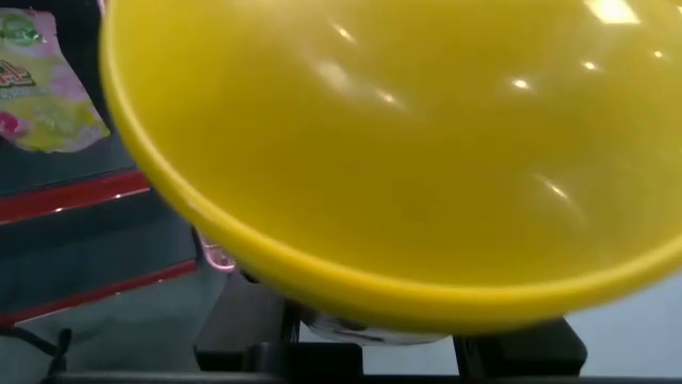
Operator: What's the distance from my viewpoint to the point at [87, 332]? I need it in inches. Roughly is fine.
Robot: 35
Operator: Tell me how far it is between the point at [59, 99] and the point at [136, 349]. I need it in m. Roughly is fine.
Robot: 0.71
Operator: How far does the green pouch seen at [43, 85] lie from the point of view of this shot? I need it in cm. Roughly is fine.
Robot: 44
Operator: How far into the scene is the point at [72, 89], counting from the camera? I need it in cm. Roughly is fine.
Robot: 46
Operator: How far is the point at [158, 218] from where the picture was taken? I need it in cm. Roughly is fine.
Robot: 91
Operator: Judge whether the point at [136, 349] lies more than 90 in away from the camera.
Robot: no
